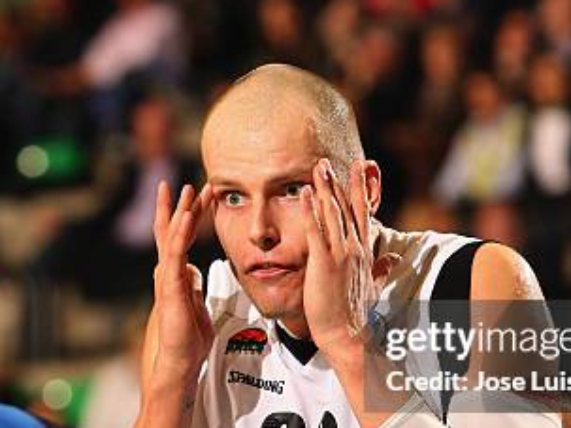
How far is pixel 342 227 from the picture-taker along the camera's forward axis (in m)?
7.52

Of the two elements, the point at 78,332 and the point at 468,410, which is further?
the point at 78,332

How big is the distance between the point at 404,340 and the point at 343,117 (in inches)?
20.7

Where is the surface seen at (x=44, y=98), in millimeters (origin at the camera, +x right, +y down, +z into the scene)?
(-1443, -688, 23166)

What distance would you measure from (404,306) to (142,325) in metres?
9.69

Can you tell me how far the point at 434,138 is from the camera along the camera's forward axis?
19.6 m

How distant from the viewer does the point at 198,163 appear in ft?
66.4

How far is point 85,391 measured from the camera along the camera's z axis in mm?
18382

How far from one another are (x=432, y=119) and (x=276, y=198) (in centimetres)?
1188

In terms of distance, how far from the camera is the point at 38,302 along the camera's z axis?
20615 mm

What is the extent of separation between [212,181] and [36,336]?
499 inches

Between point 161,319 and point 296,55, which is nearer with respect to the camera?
point 161,319

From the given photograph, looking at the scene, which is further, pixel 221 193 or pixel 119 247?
pixel 119 247

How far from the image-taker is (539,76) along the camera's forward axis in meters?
18.4

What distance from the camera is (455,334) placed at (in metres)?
7.79

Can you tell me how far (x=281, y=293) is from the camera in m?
7.83

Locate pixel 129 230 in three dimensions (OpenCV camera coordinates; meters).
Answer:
(-0.84, 0.09, 20.68)

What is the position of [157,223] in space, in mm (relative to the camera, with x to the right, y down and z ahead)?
(-267, 20, 8061)

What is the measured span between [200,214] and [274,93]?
29cm

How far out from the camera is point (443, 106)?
1965 centimetres

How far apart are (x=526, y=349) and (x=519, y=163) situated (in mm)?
10756
